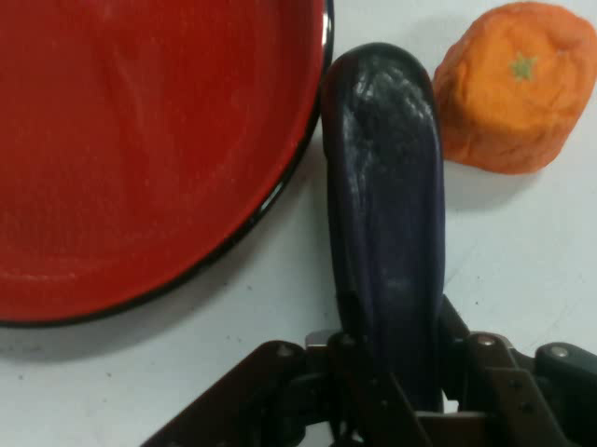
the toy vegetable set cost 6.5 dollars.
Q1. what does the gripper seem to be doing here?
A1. it seems to be picking up or placing a long dark purple eggplant next to a red plate.

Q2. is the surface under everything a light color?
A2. yes, it's whitish

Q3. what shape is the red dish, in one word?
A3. round

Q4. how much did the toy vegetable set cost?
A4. the toy vegetable set cost 6.5 dollars.

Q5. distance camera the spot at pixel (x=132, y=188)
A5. 246mm

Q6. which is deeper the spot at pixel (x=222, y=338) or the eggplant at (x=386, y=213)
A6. The spot at pixel (x=222, y=338)

